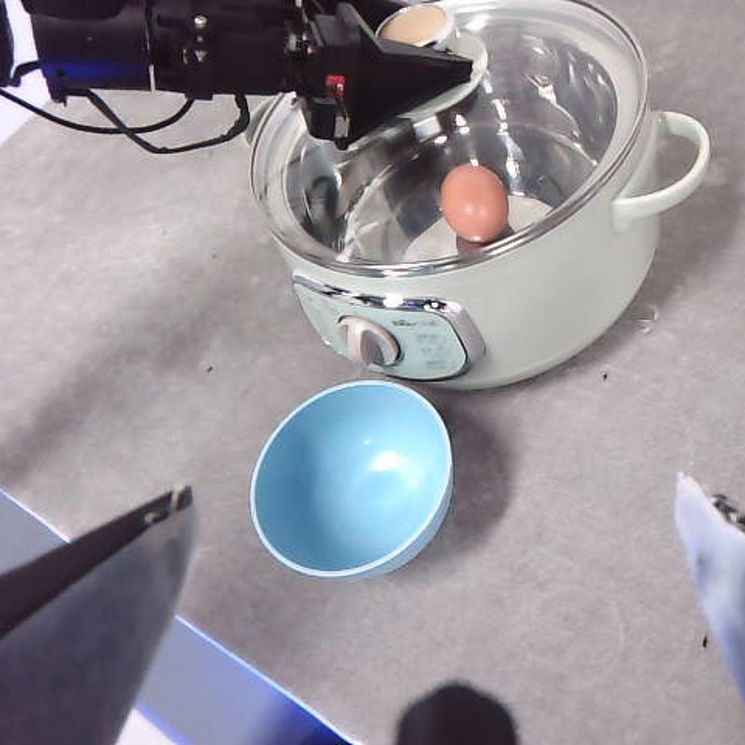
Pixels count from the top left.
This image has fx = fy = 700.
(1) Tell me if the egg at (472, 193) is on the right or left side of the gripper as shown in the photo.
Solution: right
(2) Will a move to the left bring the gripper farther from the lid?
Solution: yep
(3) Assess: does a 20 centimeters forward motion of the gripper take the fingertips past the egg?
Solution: nope
